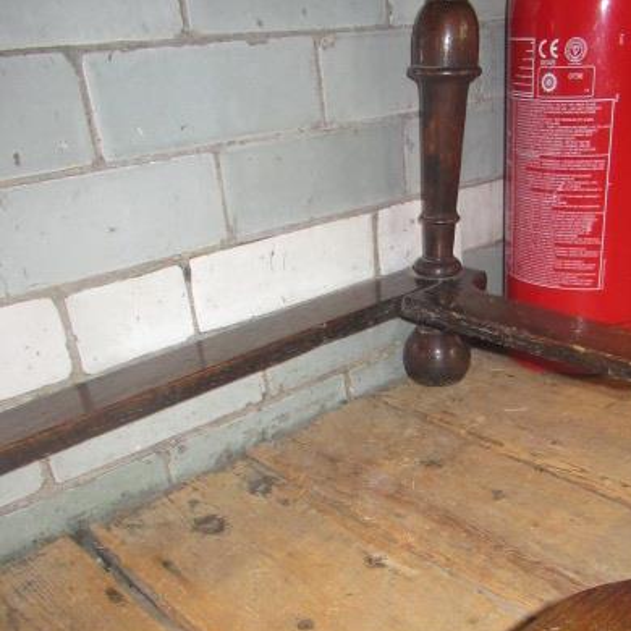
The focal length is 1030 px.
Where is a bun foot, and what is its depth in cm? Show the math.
Location: (436, 356)
Edges: (405, 348), (468, 366)
Apparent span = √((468 − 405)² + (366 − 348)²) = 66 px
Actual span ≈ 6.3 cm
Distance = focal length × actual span / apparent span = 1030 × 6.3 / 66 = 98.3 cm
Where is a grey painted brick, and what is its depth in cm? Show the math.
Location: (201, 94)
Edges: (94, 105), (316, 81)
Apparent span = √((316 − 94)² + (105 − 81)²) = 223 px
Actual span ≈ 17.2 cm
Distance = focal length × actual span / apparent span = 1030 × 17.2 / 223 = 79.4 cm
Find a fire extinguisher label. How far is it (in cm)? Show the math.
Location: (557, 173)
Edges: (534, 41), (563, 287)
Apparent span = √((563 − 534)² + (287 − 41)²) = 248 px
Actual span ≈ 22.4 cm
Distance = focal length × actual span / apparent span = 1030 × 22.4 / 248 = 93.0 cm
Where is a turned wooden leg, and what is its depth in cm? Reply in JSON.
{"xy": [440, 138], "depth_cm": 89.9}
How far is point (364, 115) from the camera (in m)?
0.911
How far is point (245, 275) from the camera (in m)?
0.870
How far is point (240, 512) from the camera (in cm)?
82.0
